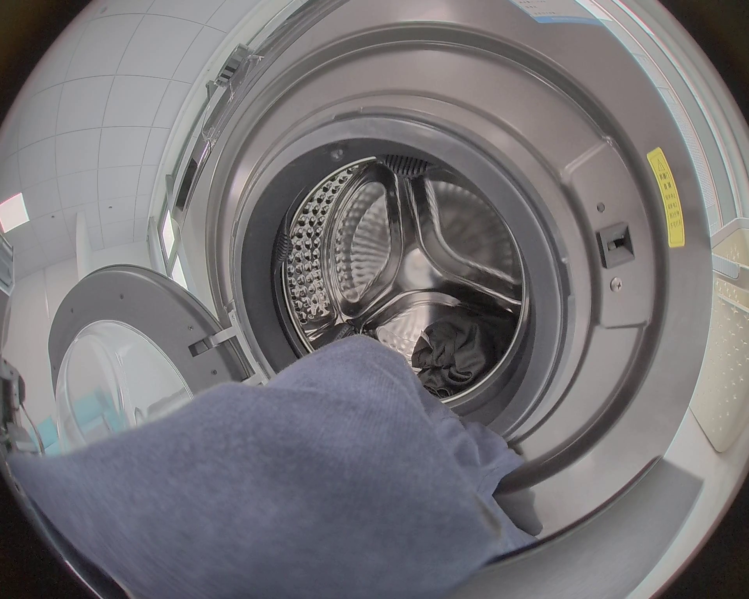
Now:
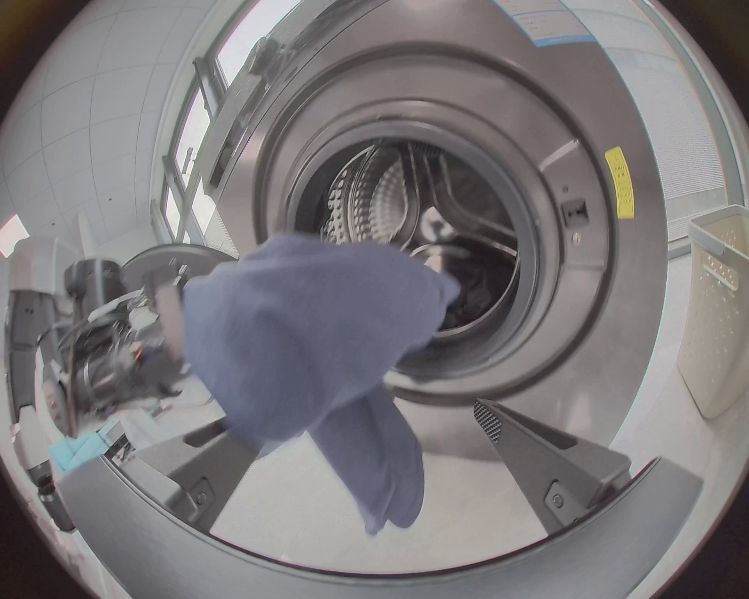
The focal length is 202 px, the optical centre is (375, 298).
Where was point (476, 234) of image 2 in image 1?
[467, 280]
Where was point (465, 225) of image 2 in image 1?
[455, 268]
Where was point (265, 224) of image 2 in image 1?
[220, 256]
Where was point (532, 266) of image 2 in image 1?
[554, 330]
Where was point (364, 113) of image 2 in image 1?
[320, 117]
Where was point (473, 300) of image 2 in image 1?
[461, 362]
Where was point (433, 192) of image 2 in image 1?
[418, 227]
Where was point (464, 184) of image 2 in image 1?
[454, 223]
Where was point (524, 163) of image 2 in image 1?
[541, 172]
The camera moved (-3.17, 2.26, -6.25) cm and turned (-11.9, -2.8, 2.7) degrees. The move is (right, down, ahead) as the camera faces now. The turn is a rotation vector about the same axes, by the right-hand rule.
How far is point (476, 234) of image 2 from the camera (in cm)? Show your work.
In image 1: (467, 280)
Lens distortion: too large to triangulate
Estimated depth ≈ 40.5 cm
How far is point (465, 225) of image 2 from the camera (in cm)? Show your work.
In image 1: (455, 268)
Lens distortion: too large to triangulate
Estimated depth ≈ 40.4 cm
